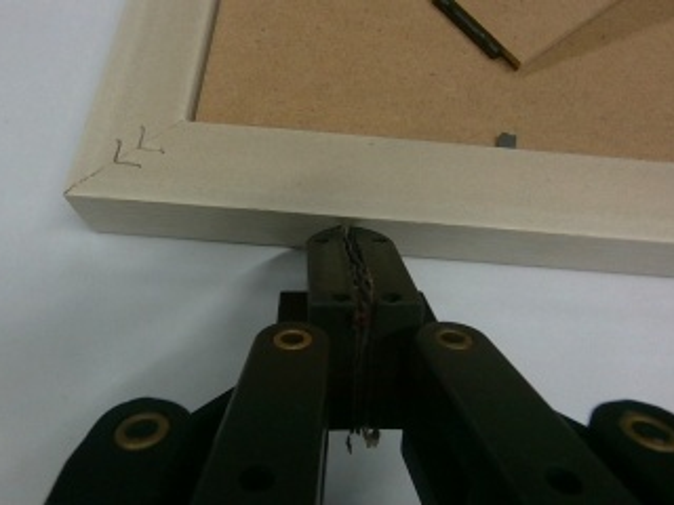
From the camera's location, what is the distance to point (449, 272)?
12.1 centimetres

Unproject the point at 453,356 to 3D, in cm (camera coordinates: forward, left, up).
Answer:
(7.0, -1.7, -1.6)

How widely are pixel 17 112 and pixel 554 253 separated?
0.153 metres

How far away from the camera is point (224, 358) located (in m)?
0.105

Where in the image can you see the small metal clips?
(508, 142)

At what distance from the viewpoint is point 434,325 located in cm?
7.7

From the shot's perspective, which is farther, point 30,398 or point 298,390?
point 30,398

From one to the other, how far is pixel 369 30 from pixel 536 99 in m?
0.058

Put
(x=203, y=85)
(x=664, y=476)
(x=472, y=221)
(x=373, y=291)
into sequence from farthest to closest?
(x=203, y=85)
(x=472, y=221)
(x=373, y=291)
(x=664, y=476)

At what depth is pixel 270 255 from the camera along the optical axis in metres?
0.117

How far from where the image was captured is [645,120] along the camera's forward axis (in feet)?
0.490

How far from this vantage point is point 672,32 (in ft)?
0.547

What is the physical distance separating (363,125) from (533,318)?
69mm

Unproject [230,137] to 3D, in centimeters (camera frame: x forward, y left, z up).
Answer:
(10.1, 2.4, 2.6)

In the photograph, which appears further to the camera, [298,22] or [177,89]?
[298,22]

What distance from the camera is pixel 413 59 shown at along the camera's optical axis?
0.151 meters

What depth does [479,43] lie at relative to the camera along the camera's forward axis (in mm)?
155

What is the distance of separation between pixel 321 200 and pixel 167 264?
46mm
